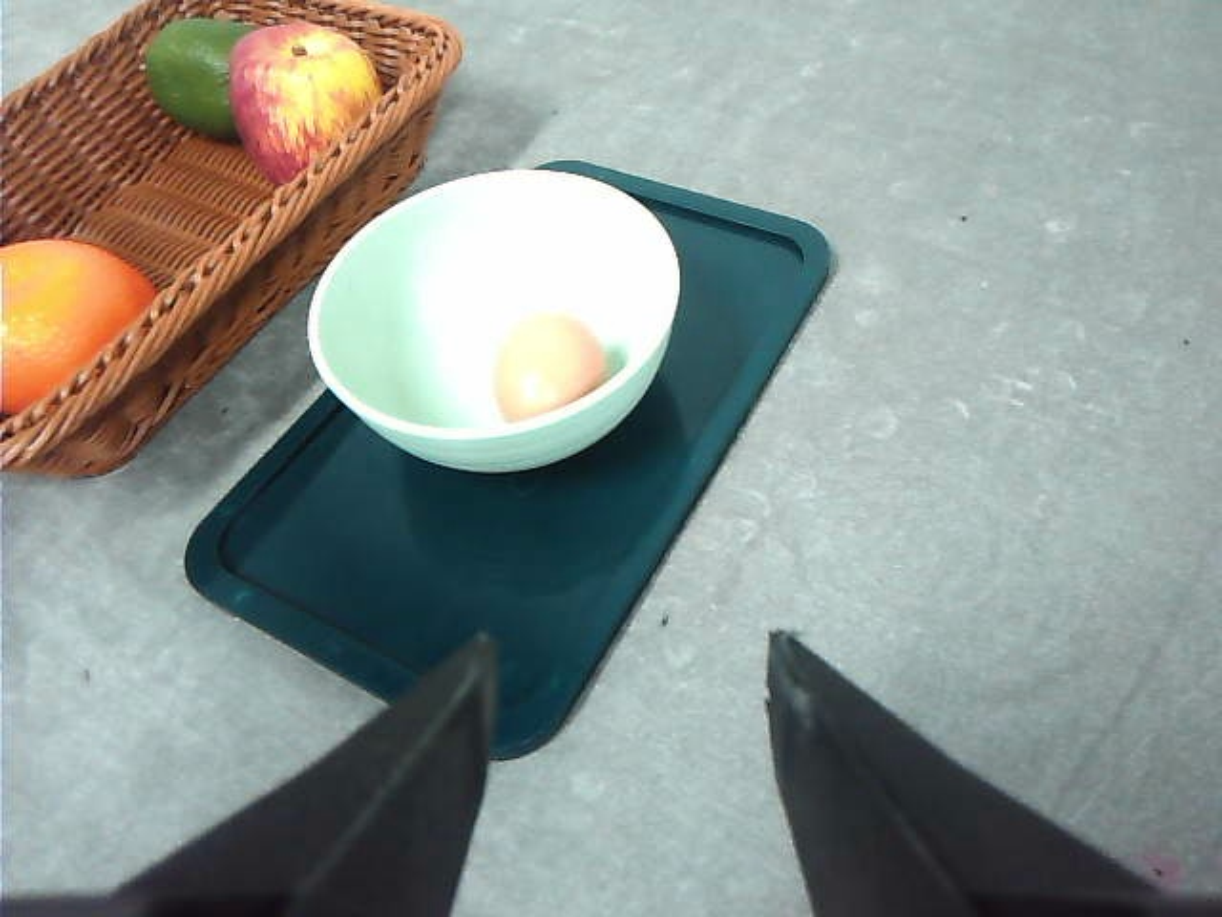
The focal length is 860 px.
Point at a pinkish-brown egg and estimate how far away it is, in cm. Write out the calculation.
Location: (548, 362)
Edge pixels: (495, 380), (597, 342)
Span in pixels = √((597 - 495)² + (380 - 342)²) = 109 px
True span ≈ 4.2 cm
Depth = focal length × true span / span in pixels = 860 × 4.2 / 109 = 33.1 cm
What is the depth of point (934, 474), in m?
0.324
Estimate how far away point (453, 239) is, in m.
0.349
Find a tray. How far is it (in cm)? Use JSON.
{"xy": [371, 554], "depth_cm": 32.2}
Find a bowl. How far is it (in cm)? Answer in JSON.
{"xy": [417, 300], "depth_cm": 34.9}
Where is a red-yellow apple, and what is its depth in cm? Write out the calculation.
Location: (302, 81)
Edge pixels: (239, 131), (348, 38)
Span in pixels = √((348 - 239)² + (131 - 38)²) = 143 px
True span ≈ 6.6 cm
Depth = focal length × true span / span in pixels = 860 × 6.6 / 143 = 39.7 cm
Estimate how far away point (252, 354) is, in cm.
39.4
